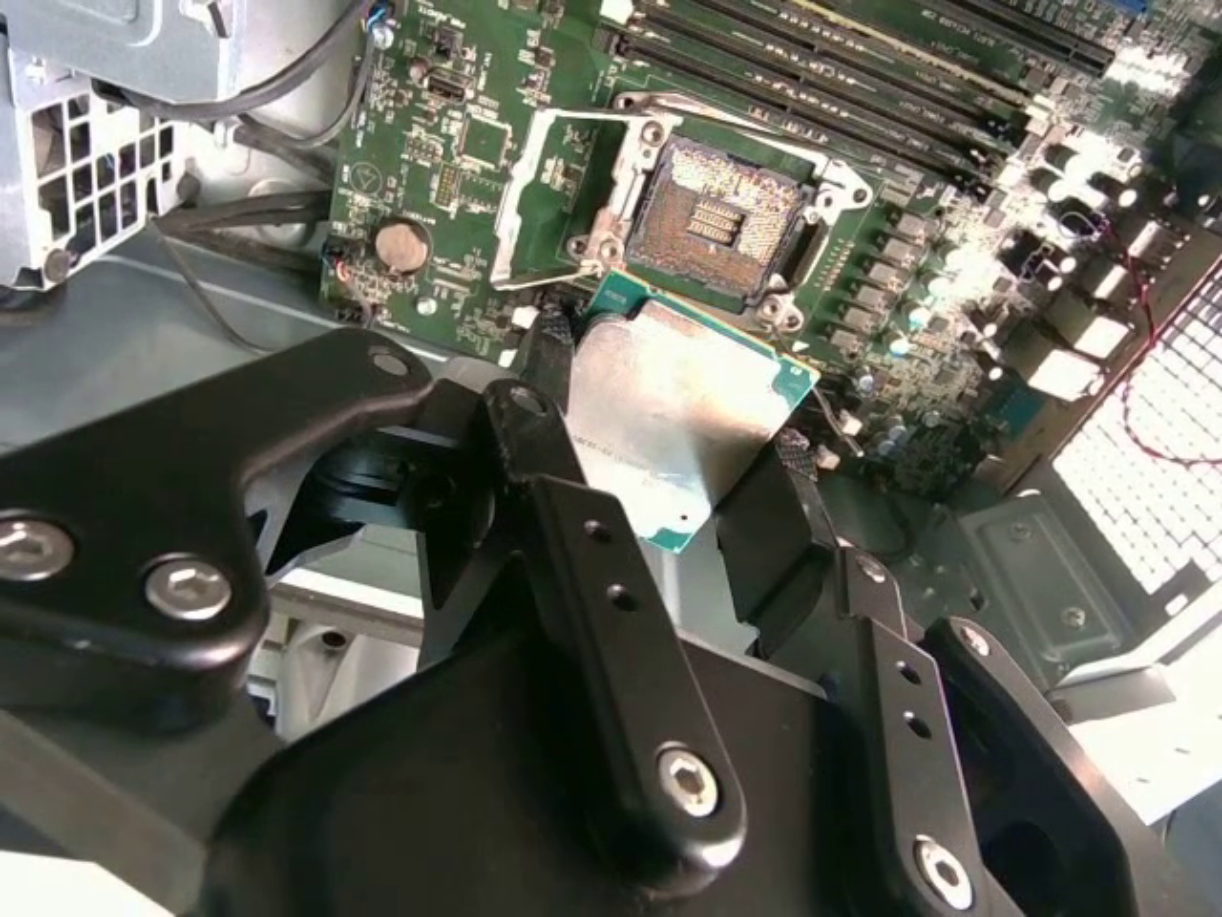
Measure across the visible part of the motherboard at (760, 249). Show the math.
Physical size ~ 32.4 cm
Opposite edges: (327, 249), (1177, 249)
Apparent size = 1177 - 327 = 850 px
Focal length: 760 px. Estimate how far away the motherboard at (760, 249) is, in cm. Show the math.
Distance from the camera = focal length * physical size / apparent size = 760 * 32.4 / 850 = 29.0 cm
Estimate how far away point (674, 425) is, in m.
0.147
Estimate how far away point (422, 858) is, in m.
0.056
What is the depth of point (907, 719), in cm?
8.7
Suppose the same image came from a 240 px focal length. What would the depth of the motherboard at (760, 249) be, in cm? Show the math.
Distance from the camera = focal length * physical size / apparent size = 240 * 32.4 / 850 = 9.1 cm
